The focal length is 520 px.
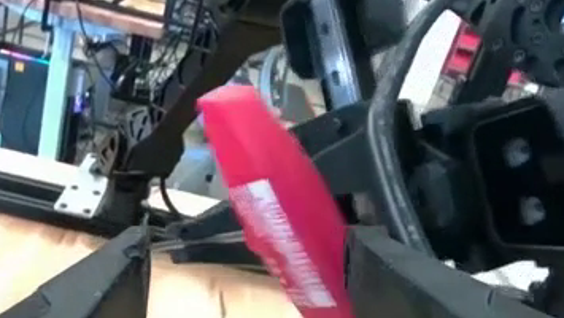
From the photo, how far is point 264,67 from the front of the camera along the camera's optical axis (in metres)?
2.42

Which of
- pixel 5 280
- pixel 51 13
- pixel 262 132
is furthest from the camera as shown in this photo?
pixel 51 13

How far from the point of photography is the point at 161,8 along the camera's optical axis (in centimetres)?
213.8

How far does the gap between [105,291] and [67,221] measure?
0.59 m

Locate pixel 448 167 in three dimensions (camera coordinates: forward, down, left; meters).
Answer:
(0.184, 0.003, -0.055)

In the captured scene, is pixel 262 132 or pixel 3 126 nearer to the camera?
pixel 262 132

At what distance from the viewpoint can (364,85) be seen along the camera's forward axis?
0.20 meters

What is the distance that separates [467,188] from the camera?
185 mm

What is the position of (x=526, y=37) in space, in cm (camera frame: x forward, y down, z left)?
(23.1, -5.1, -10.0)

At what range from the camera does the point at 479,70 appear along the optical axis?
21.13 inches

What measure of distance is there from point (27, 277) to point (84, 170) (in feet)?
0.76

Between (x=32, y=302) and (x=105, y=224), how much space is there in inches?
22.94

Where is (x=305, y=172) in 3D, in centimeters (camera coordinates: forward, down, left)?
(11.6, 0.3, -0.5)

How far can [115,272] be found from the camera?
78 millimetres

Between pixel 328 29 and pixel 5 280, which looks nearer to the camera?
pixel 328 29

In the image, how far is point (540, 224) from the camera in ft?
0.55

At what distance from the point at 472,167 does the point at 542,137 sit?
28 millimetres

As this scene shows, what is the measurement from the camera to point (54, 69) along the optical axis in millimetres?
2091

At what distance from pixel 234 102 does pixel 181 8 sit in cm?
222.3

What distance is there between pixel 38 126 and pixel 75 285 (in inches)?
96.77

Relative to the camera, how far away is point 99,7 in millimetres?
1929

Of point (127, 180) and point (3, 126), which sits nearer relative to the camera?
point (127, 180)

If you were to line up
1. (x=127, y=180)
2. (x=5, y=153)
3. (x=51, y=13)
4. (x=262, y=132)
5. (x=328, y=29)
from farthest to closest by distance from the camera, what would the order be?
(x=51, y=13)
(x=5, y=153)
(x=127, y=180)
(x=328, y=29)
(x=262, y=132)
